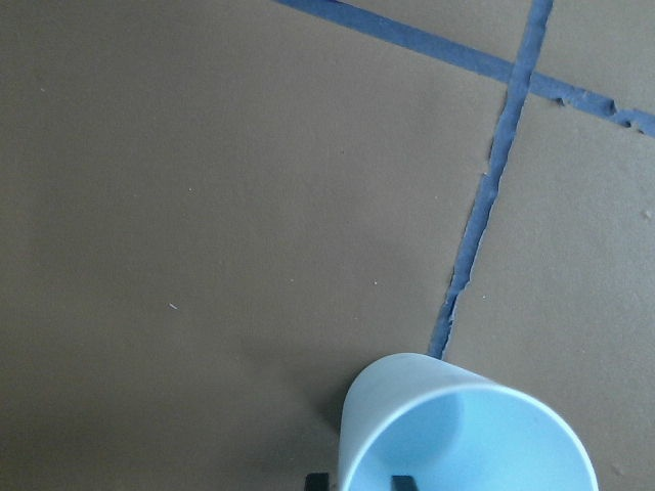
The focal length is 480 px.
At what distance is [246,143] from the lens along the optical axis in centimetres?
20.9

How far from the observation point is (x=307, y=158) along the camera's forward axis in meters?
0.212

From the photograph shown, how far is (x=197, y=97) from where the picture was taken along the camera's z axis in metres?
0.206

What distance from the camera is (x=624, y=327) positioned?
0.231 m

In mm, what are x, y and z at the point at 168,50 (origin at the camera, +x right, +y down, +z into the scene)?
(-68, -85, 204)

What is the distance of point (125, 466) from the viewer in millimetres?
210

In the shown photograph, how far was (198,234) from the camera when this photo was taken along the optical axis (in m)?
0.208

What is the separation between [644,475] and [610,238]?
0.395 feet

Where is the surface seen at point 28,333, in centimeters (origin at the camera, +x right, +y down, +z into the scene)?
(-12.8, 3.7, 20.3)

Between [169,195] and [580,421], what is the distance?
221mm

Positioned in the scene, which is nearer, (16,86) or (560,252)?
(16,86)

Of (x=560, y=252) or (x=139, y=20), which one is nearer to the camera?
(x=139, y=20)

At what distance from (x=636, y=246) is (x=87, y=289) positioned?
254mm

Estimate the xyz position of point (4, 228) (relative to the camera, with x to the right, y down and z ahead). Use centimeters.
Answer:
(-13.7, -0.8, 20.0)

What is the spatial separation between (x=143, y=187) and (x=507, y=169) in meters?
0.163

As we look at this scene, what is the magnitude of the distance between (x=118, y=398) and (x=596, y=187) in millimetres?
239

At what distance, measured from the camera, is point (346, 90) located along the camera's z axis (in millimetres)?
212

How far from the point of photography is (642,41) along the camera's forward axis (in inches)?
8.84

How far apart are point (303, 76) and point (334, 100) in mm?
17

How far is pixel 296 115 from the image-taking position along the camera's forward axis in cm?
21.0

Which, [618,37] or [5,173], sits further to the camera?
[618,37]
